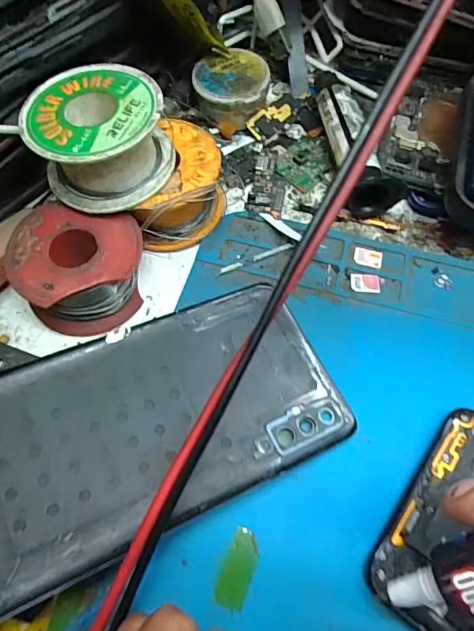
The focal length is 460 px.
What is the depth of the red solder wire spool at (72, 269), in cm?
19.0
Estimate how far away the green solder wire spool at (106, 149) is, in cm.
18.6
